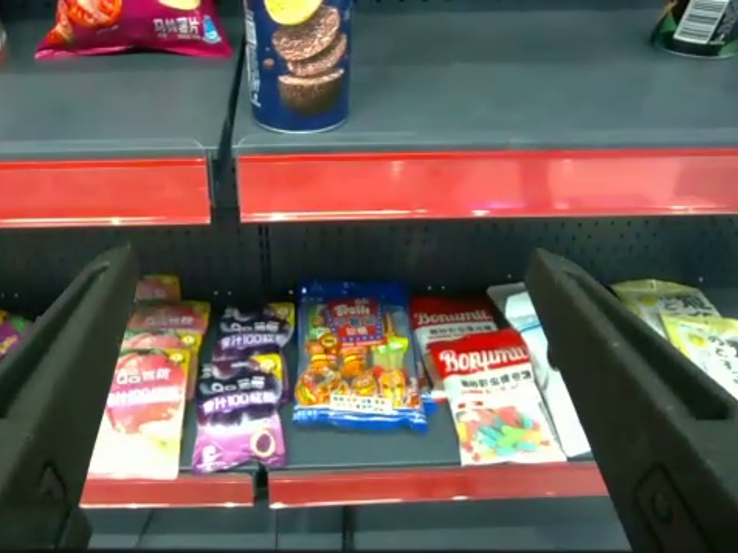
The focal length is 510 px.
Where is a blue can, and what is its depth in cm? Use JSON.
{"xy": [298, 62], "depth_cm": 29.0}
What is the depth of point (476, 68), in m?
0.407
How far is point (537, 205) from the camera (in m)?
0.307
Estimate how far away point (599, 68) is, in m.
0.404
